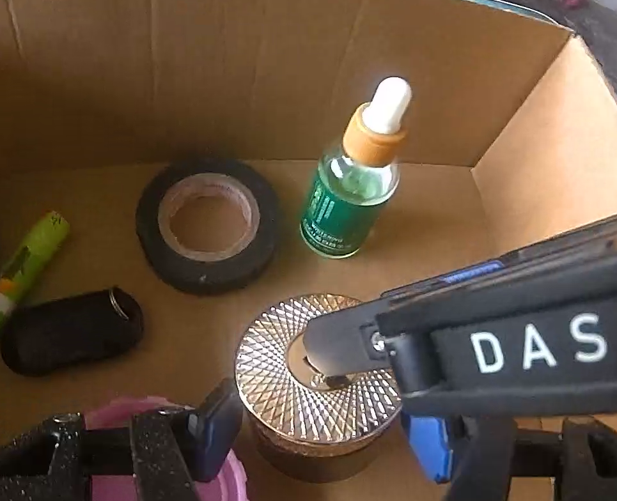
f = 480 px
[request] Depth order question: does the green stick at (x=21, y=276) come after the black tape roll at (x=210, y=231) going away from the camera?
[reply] No
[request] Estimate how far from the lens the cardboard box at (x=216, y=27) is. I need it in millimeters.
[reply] 171 mm
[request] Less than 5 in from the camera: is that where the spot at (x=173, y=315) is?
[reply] No
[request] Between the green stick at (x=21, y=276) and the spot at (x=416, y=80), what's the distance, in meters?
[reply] 0.195 m
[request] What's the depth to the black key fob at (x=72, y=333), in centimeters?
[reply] 17.6 cm
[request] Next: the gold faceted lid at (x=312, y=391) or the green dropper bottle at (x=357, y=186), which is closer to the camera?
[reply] The gold faceted lid
